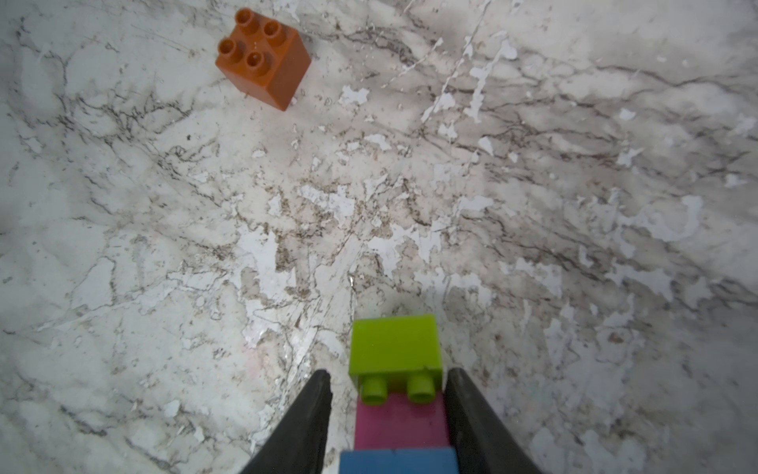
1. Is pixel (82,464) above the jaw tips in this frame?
no
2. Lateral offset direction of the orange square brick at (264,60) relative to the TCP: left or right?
left
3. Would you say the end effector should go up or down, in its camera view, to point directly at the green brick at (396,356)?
up
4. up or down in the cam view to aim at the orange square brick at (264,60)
up
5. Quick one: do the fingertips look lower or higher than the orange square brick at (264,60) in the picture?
lower
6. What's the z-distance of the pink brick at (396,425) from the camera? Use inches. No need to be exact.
3
